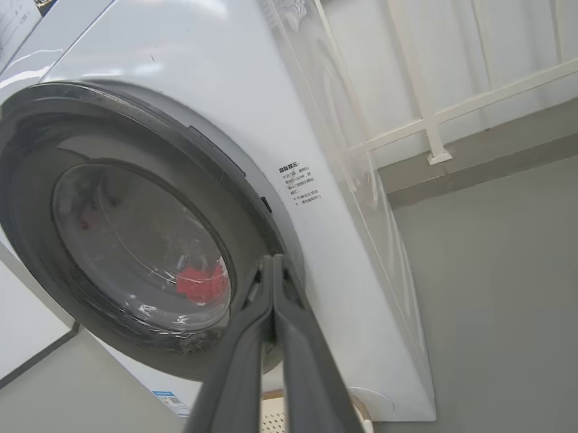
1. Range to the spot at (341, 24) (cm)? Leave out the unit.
96.8
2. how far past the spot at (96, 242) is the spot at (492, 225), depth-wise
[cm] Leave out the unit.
33.1
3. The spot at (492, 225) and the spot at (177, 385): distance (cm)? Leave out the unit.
86.7
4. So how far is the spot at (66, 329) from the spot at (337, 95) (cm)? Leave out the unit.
193.7
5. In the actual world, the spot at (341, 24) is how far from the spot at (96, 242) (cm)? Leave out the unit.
98.1
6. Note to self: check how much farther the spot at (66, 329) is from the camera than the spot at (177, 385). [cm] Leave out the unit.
95.7
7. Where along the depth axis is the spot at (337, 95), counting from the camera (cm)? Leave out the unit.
47.1
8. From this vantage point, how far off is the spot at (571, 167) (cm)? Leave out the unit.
85.6
